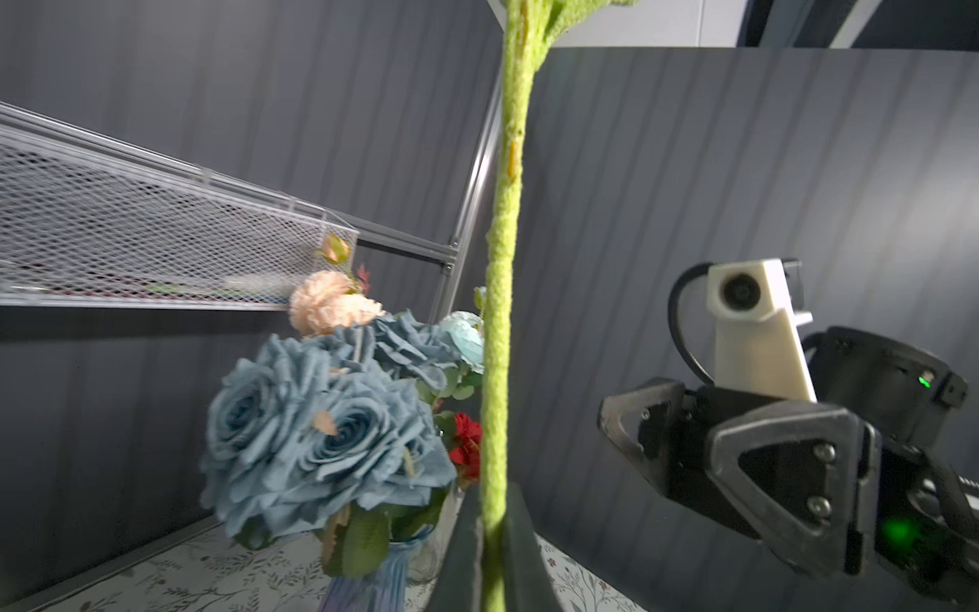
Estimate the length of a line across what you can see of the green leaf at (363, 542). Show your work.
Real size ≈ 3.4 cm
Edge pixels: (343, 539), (387, 547)
Apparent size = sqrt((387 - 343)^2 + (547 - 539)^2) = 45 px
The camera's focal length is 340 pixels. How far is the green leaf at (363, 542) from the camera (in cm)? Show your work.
Depth = focal length * real size / apparent size = 340 * 3.4 / 45 = 25.7 cm
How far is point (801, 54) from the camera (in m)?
0.56
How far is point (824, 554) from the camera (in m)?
0.15
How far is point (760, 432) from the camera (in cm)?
14.6
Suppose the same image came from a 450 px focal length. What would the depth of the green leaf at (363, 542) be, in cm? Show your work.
Depth = focal length * real size / apparent size = 450 * 3.4 / 45 = 34.0 cm
